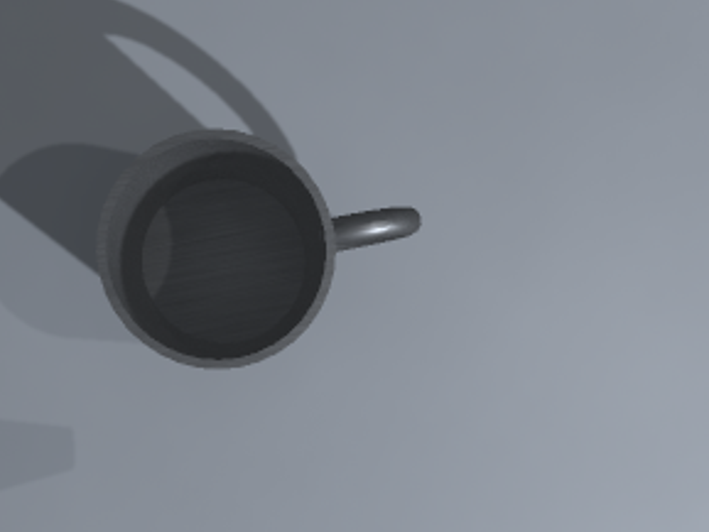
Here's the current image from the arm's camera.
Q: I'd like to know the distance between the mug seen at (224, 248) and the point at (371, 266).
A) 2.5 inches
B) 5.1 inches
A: A
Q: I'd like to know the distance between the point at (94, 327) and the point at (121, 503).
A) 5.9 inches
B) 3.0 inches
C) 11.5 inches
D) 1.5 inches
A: B
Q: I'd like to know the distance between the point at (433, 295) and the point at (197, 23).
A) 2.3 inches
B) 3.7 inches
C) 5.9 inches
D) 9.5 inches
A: C
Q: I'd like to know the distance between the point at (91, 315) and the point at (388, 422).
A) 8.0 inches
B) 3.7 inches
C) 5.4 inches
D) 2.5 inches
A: C
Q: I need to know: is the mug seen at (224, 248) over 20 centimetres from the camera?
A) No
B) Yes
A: B
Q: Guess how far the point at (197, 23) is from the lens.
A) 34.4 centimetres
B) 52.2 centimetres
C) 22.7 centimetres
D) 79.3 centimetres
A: A
